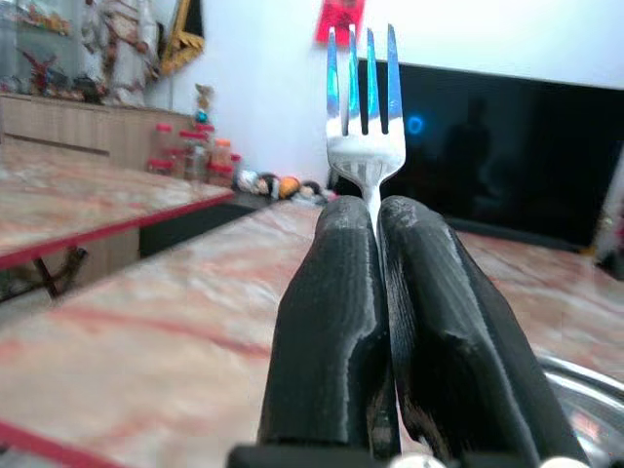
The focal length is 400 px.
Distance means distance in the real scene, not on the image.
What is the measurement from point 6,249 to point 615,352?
71.9 centimetres

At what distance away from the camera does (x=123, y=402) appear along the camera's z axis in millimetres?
250

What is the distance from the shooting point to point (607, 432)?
0.751 ft

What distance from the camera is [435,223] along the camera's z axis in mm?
74

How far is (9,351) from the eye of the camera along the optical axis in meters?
0.285

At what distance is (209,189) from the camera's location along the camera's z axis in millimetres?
1043

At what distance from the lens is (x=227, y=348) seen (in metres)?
0.328

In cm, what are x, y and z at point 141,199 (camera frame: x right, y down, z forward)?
(-35.6, -6.3, 82.6)

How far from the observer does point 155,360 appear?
0.298 meters

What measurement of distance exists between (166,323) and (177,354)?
2.13 inches

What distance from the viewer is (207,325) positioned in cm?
36.1

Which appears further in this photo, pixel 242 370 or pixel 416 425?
pixel 242 370

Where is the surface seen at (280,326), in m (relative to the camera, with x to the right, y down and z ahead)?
(-0.005, 0.016, 0.064)

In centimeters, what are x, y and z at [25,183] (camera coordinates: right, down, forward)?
(-59.9, -9.6, 82.1)

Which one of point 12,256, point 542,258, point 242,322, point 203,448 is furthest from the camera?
point 542,258

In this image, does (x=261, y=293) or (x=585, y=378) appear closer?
(x=585, y=378)

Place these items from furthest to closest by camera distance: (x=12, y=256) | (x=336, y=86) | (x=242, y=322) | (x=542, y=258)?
(x=542, y=258) → (x=12, y=256) → (x=242, y=322) → (x=336, y=86)

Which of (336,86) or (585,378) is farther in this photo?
(585,378)

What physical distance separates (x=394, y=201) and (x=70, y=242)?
0.601 metres

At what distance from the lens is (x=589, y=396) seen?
24.1 centimetres

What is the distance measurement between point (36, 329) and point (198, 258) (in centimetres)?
22.1

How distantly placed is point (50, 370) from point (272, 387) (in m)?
0.283
